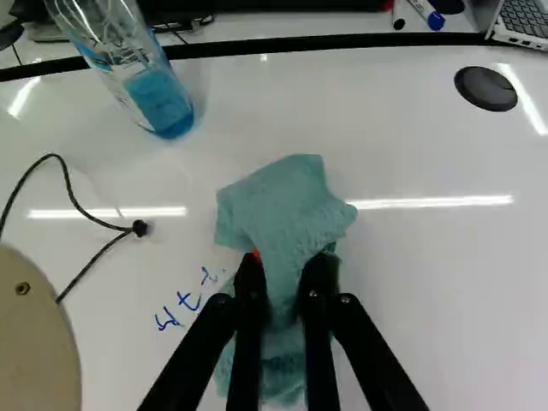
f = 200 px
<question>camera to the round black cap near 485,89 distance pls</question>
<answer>approx. 28.2 centimeters</answer>
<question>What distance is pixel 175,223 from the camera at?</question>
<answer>approx. 22.3 centimeters</answer>
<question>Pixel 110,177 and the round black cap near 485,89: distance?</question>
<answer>approx. 51.6 centimeters</answer>
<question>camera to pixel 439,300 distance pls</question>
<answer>approx. 19.3 centimeters</answer>
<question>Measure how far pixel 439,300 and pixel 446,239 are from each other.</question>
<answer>approx. 6.3 centimeters</answer>
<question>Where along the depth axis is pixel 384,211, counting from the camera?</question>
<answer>approx. 22.4 centimeters</answer>
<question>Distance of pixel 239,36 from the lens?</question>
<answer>approx. 32.7 centimeters</answer>
